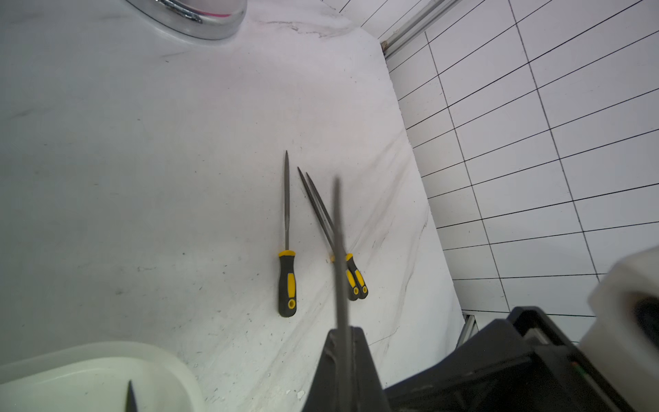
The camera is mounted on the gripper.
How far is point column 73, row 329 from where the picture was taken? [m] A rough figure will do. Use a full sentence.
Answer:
Along the camera's viewing axis, point column 73, row 329 is 0.14 m out.
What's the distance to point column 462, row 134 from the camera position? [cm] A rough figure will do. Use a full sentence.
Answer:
The distance between the lens and point column 462, row 134 is 55 cm.
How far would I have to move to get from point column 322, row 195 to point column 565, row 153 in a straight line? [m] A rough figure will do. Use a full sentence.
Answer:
The segment joining point column 322, row 195 and point column 565, row 153 has a length of 0.49 m.
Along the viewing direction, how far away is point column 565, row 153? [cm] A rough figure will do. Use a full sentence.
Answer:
From the viewpoint of this photo, point column 565, row 153 is 45 cm away.
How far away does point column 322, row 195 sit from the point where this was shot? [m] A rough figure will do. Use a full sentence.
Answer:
Point column 322, row 195 lies at roughly 0.33 m from the camera.
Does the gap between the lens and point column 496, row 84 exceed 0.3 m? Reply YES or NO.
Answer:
YES
